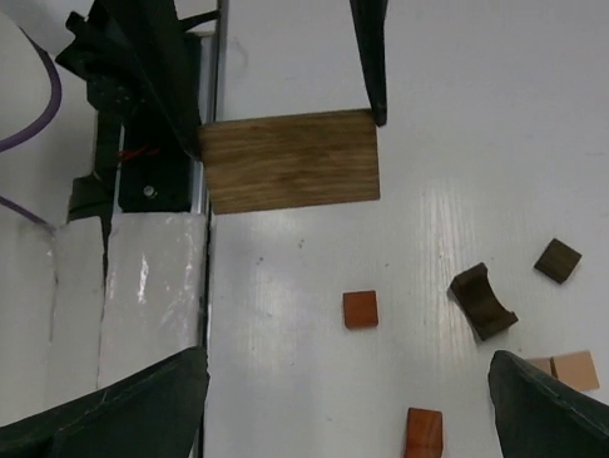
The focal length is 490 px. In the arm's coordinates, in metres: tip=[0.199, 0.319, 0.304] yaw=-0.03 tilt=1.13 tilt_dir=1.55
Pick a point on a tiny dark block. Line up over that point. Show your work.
Tiny dark block: at (559, 260)
Going straight down, the gripper lands at: (369, 403)
Error right in the picture ≈ 0.172 m
Error up in the picture ≈ 0.125 m
Picture right, in the arm's axes = (cos(yaw), sin(yaw)) = (cos(-0.03), sin(-0.03)) = (1.000, -0.030)
Picture up, in the arm's axes = (-sin(yaw), cos(yaw)) = (0.030, 1.000)
Move = error right · picture right + error up · picture up = 0.172 · (1.000, -0.030) + 0.125 · (0.030, 1.000) = (0.176, 0.120) m
New position = tip + move = (0.199, 0.319) + (0.176, 0.120) = (0.375, 0.439) m
Length of the move = √(0.176² + 0.120²) = 0.213 m
Lined up to begin with (within 0.02 m)? 0.213 ≥ 0.02, so no
